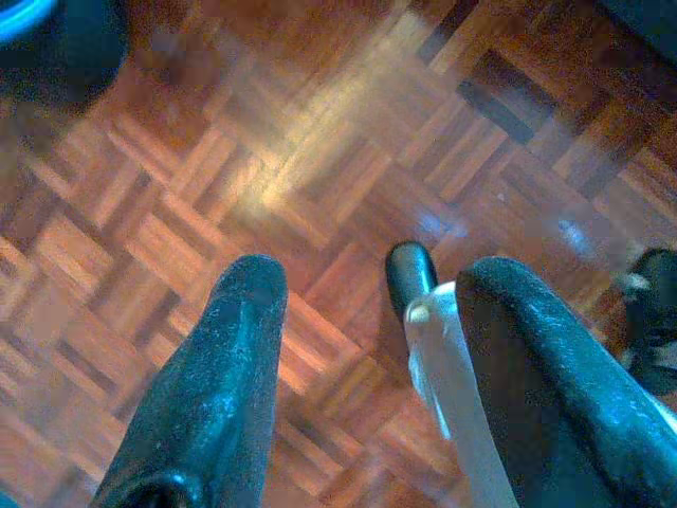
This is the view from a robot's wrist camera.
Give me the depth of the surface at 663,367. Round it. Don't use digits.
Sixty-one centimetres.
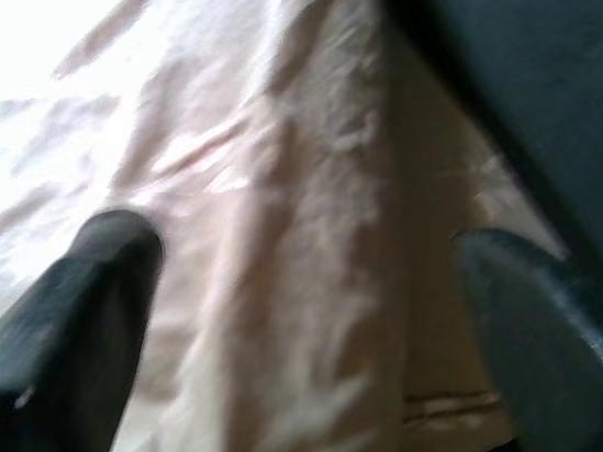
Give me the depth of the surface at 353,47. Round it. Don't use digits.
Thirty-one centimetres.
